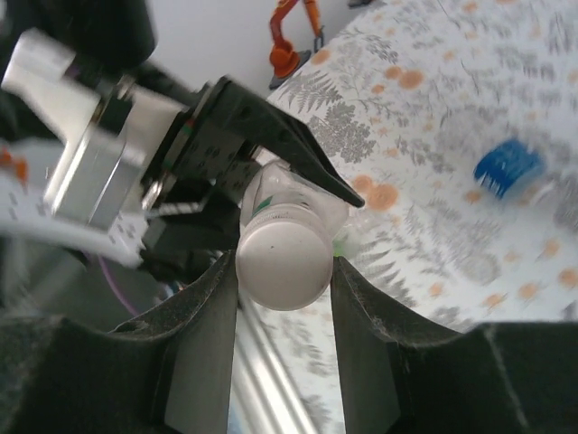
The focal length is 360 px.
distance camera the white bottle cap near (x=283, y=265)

Somewhere near 13.9 centimeters.

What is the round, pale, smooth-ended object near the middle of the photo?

It looks like the cap of a clear plastic bottle.

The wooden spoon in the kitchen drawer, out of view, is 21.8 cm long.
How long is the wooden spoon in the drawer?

21.8 cm

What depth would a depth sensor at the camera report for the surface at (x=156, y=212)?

Roughly 21.2 centimeters from the viewpoint.

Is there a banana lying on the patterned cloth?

No, there is no banana on the cloth.

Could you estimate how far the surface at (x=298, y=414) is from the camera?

Approximately 44.8 centimeters.

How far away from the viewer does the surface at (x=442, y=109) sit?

Maybe 53.9 centimeters.

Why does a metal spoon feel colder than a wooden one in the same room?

Metal conducts heat away from your hand faster than wood does.

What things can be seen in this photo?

A robot gripper, a clear bottle with a pale cap, a blue cylindrical object, a patterned tablecloth and dark gripper fingers are in view.

